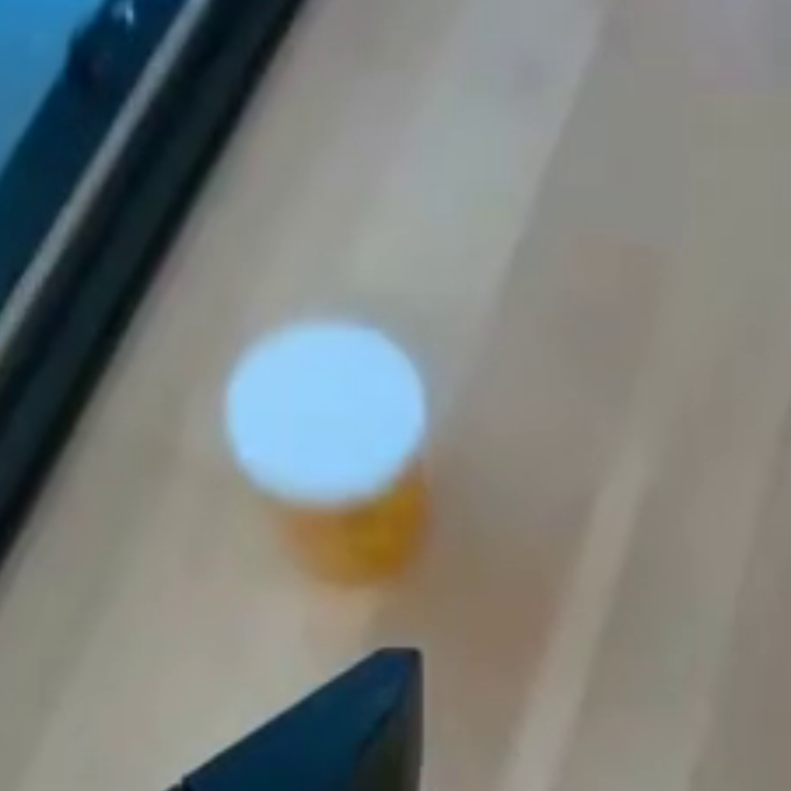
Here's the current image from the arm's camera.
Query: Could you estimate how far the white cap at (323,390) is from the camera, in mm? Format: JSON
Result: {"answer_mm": 254}
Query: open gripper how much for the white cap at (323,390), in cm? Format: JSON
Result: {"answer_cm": 4.4}
